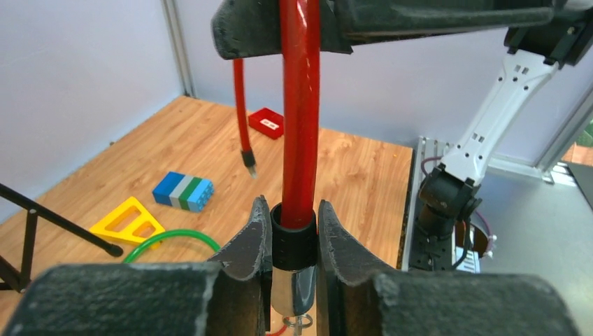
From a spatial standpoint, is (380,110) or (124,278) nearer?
(124,278)

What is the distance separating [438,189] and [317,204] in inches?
9.17

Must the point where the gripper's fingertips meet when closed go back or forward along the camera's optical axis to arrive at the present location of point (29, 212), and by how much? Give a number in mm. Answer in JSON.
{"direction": "forward", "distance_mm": 239}

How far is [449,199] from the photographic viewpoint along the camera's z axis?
18.78 inches

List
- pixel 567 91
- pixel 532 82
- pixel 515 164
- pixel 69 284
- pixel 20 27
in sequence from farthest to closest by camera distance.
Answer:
pixel 515 164 → pixel 567 91 → pixel 20 27 → pixel 532 82 → pixel 69 284

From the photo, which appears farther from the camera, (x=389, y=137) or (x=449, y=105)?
(x=389, y=137)

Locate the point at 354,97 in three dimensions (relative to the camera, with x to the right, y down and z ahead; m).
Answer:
(0.139, -0.195, 0.805)

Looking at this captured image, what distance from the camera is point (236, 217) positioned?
0.59m

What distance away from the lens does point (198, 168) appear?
68.8 centimetres

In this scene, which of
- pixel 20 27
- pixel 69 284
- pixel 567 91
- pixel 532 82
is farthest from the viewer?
pixel 567 91

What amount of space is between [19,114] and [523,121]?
104.5 centimetres

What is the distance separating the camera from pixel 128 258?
1.654ft

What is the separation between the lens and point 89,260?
0.51 metres

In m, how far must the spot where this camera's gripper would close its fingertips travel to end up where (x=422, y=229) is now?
0.48

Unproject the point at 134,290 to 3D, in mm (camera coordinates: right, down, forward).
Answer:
(-18, 13, 33)

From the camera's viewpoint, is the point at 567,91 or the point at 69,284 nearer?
the point at 69,284

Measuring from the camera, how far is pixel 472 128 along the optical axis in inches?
17.90

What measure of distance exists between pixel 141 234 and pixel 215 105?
1.541 feet

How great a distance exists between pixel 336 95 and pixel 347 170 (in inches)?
9.18

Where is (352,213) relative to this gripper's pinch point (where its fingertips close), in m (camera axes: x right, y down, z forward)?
(0.102, 0.068, 0.456)

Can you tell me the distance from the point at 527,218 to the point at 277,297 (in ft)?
2.20

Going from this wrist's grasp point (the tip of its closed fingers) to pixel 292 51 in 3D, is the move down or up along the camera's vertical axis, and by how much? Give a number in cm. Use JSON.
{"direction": "up", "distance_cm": 5.6}

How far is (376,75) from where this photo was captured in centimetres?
74.9

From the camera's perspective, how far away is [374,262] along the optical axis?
0.08m

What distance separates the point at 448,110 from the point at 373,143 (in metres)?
0.20

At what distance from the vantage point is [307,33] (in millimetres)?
97

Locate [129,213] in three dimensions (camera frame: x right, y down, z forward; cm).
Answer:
(-33.1, 8.1, 57.7)
